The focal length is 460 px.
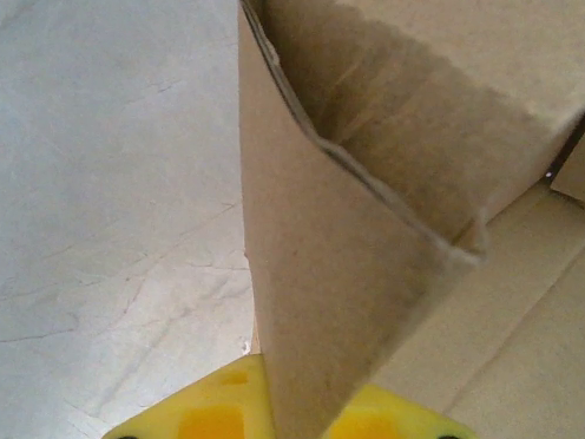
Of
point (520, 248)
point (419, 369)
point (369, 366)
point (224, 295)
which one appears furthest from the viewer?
point (224, 295)

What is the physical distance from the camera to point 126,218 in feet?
0.848

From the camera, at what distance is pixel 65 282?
0.803ft

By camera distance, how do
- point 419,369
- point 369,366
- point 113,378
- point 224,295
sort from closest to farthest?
1. point 369,366
2. point 419,369
3. point 113,378
4. point 224,295

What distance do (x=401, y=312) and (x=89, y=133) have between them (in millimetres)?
239

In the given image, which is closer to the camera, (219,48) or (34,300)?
(34,300)

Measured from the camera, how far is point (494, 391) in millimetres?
168

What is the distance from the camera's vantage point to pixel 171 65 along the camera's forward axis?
0.265m

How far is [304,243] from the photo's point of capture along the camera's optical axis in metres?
0.060

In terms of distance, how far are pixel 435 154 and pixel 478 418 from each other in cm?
14.1

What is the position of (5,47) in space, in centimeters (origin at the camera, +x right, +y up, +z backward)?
(-14.2, 8.5, -22.4)

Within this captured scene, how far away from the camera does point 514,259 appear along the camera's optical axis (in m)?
0.203

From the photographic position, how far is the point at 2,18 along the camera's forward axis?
22.2cm

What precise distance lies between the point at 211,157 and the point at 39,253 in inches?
4.27

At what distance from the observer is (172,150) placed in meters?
0.269

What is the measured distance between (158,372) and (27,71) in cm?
18.0

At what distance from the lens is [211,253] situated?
11.22 inches

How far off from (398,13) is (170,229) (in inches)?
8.92

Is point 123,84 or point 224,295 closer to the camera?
point 123,84

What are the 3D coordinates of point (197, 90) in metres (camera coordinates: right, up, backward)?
(-0.057, 0.077, -0.274)

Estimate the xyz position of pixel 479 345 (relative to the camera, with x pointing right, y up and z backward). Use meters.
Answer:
(0.071, -0.048, -0.177)

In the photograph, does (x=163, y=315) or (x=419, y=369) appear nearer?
(x=419, y=369)

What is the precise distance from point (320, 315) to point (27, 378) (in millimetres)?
239
